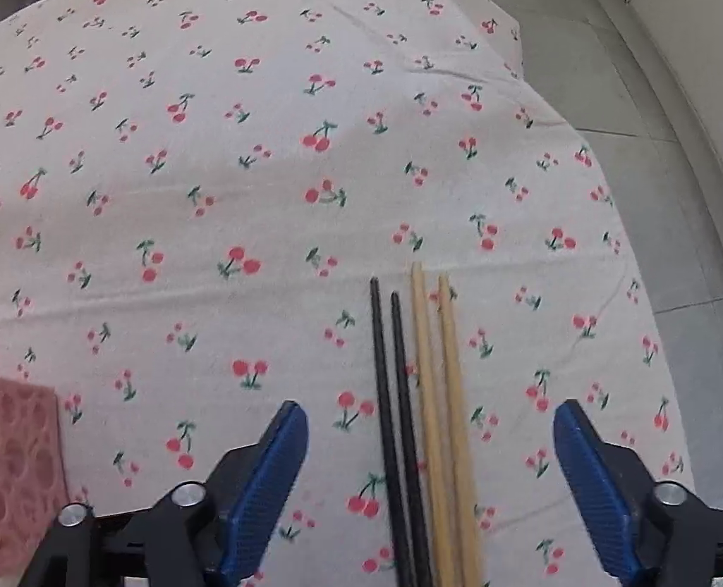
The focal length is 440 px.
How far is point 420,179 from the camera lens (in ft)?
0.646

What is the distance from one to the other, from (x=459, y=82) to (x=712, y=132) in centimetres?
58.0

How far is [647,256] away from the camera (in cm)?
51.2

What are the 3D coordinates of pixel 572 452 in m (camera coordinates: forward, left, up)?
(0.094, -0.051, -0.040)

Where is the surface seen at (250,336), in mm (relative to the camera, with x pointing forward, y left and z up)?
(170, 45, -17)

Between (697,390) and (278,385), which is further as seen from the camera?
(697,390)

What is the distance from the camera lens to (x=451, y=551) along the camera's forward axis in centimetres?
14.6

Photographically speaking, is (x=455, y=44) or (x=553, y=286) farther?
(x=455, y=44)

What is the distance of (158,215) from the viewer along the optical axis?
17.6cm

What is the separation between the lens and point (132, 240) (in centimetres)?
17.3

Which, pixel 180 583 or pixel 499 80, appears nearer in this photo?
pixel 180 583

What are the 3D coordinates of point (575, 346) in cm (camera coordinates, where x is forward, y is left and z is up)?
(18.3, -9.8, -2.5)

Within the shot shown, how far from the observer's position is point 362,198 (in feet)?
0.619

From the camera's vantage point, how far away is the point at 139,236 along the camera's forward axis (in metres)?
0.174

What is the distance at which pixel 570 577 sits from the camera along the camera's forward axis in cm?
15.0

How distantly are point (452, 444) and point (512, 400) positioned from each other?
1.32 inches

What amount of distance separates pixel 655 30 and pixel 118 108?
828 millimetres

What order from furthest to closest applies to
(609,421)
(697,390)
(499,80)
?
(697,390) → (499,80) → (609,421)

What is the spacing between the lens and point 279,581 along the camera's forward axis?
0.468 feet

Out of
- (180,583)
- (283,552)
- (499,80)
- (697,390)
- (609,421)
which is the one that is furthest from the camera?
(697,390)

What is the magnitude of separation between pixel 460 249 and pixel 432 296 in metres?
0.027

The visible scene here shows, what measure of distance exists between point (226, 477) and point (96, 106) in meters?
0.208

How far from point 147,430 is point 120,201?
10.0cm
